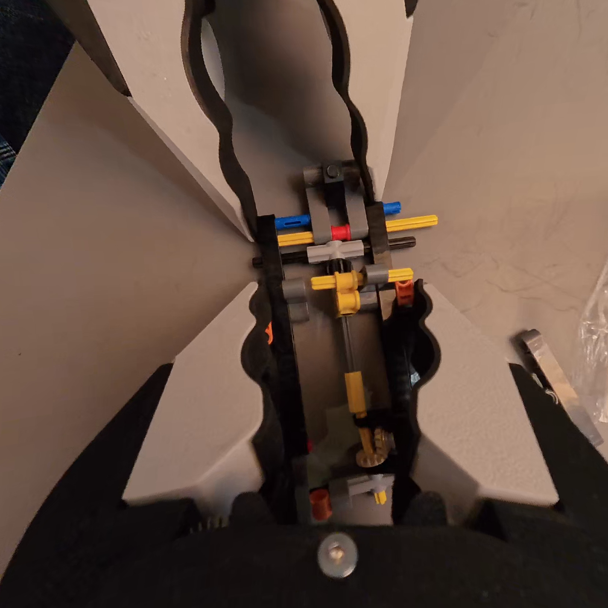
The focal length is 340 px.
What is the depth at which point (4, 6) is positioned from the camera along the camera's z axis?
0.223 meters

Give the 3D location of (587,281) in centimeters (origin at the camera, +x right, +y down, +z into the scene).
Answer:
(12.7, -1.0, 14.1)

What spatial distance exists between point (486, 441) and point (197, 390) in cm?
6.5

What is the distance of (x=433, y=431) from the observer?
6.8 centimetres

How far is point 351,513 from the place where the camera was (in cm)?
14.3

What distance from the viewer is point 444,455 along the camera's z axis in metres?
0.063

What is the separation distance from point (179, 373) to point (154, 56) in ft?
0.286

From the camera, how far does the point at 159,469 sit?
0.218 ft

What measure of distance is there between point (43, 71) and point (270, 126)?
17.1 cm

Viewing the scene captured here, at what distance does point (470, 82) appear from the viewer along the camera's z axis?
15.6 centimetres

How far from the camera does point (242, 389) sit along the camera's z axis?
0.272 feet

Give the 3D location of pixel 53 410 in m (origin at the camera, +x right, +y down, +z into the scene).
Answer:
(-0.108, 0.047, 0.162)

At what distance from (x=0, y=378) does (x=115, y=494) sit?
5.62 inches

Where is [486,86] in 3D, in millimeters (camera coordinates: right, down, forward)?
(85, -100, 155)

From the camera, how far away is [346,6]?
9.6cm

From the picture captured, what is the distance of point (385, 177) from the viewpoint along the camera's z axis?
13.7 centimetres
